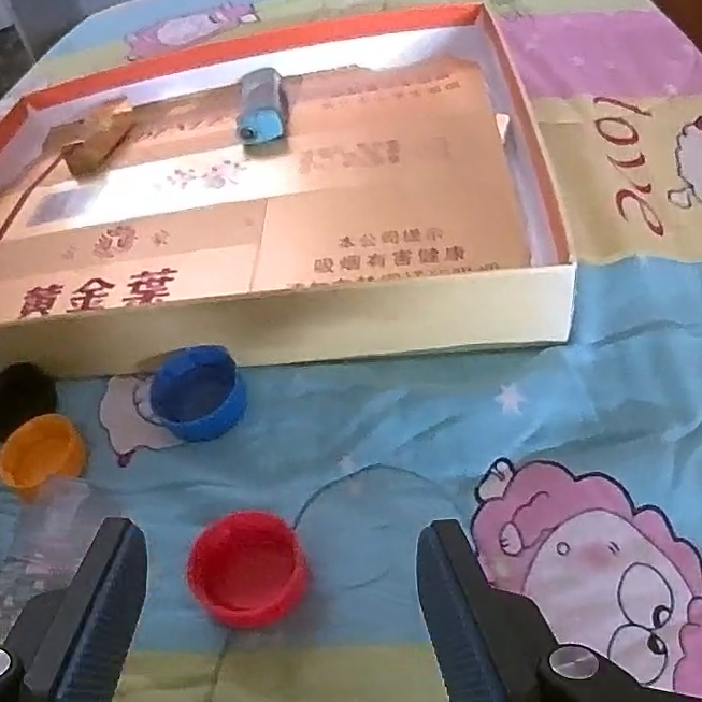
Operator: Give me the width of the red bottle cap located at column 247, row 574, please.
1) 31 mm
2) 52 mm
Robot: 1)
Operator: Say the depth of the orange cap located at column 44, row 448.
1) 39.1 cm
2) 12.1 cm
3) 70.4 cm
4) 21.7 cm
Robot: 4)
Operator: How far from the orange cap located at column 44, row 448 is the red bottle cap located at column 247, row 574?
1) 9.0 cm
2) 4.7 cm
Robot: 1)
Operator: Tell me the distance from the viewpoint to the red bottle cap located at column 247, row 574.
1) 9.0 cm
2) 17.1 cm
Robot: 2)
